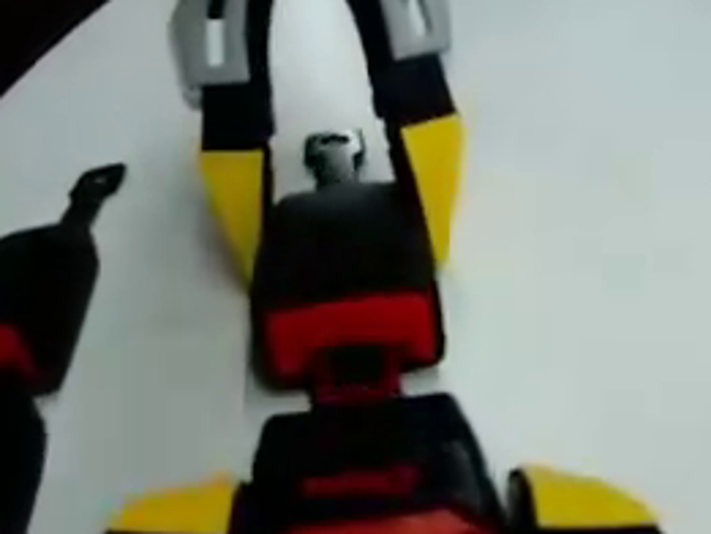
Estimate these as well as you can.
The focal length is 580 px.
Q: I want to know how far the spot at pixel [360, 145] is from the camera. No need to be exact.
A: 10 inches.
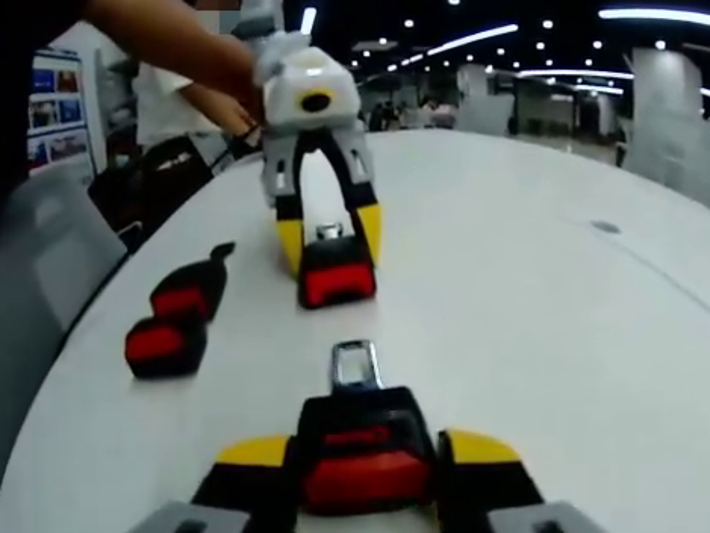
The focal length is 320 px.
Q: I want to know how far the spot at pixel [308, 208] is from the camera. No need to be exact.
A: 17 inches.
